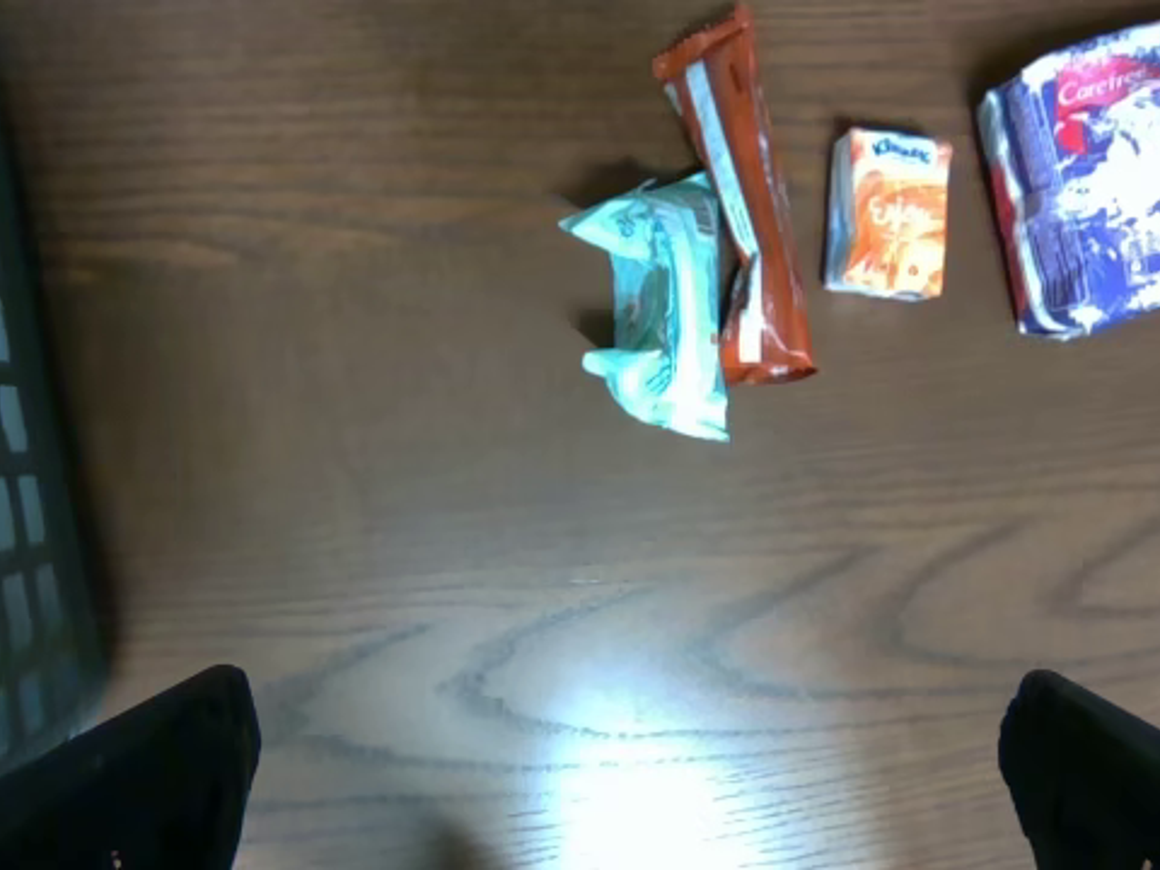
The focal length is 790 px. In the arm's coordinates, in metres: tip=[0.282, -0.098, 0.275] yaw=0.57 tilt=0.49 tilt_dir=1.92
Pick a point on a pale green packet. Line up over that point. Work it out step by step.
Pale green packet: pixel (653, 225)
Going straight down, the gripper lands at: (553, 521)
Offset right in the image ~ 0.040 m
Offset up in the image ~ 0.129 m
Image right, in the arm's axes = (cos(yaw), sin(yaw)) = (cos(0.57), sin(0.57)) = (0.842, 0.540)
Image up, in the arm's axes = (-sin(yaw), cos(yaw)) = (-0.540, 0.842)
Move = offset right * image right + offset up * image up = 0.040 * (0.842, 0.540) + 0.129 * (-0.540, 0.842) = (-0.036, 0.130) m
Goal = tip + move = (0.282, -0.098) + (-0.036, 0.130) = (0.246, 0.032) m
Length of the move = sqrt((-0.036)**2 + 0.130**2) = 0.135 m
Lined up before moving (within 0.02 m)? 0.135 >= 0.02, so no
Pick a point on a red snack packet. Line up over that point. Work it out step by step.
Red snack packet: pixel (706, 68)
Going straight down, the gripper lands at: (553, 521)
Offset right in the image ~ 0.068 m
Offset up in the image ~ 0.212 m
Image right, in the arm's axes = (cos(yaw), sin(yaw)) = (cos(0.57), sin(0.57)) = (0.842, 0.540)
Image up, in the arm's axes = (-sin(yaw), cos(yaw)) = (-0.540, 0.842)
Move = offset right * image right + offset up * image up = 0.068 * (0.842, 0.540) + 0.212 * (-0.540, 0.842) = (-0.057, 0.215) m
Goal = tip + move = (0.282, -0.098) + (-0.057, 0.215) = (0.225, 0.117) m
Length of the move = sqrt((-0.057)**2 + 0.215**2) = 0.222 m
Lined up before moving (within 0.02 m)? 0.222 >= 0.02, so no
